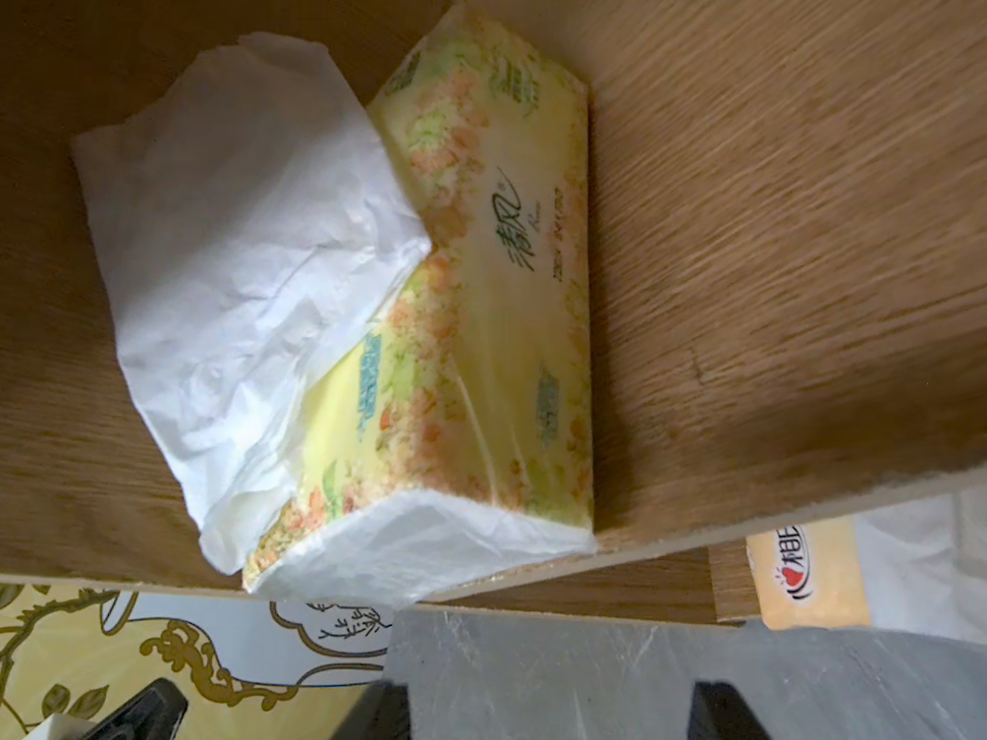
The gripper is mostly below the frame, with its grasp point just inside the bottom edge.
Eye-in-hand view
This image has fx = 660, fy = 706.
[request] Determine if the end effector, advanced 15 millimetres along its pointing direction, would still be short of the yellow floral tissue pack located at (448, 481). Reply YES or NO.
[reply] YES
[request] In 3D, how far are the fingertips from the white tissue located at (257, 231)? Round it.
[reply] Around 5 inches
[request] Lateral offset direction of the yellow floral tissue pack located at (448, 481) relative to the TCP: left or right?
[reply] Left
